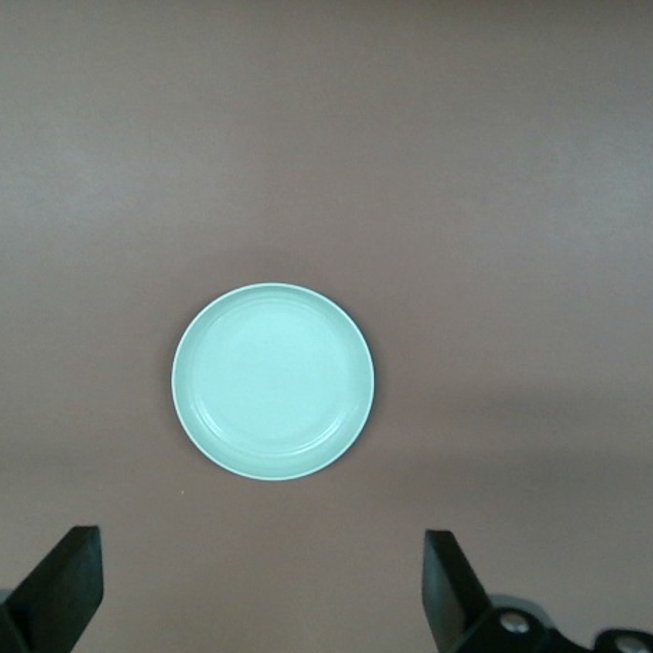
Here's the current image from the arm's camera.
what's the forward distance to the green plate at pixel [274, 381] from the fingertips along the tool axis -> Around 40 cm forward.
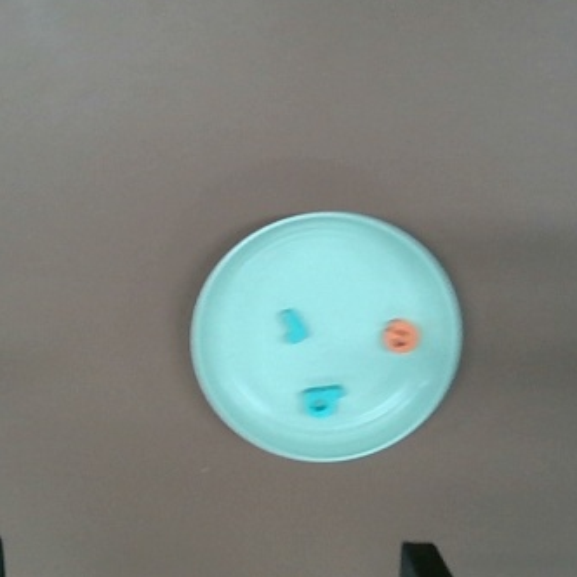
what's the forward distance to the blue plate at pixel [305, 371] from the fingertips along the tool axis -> Around 37 cm forward.
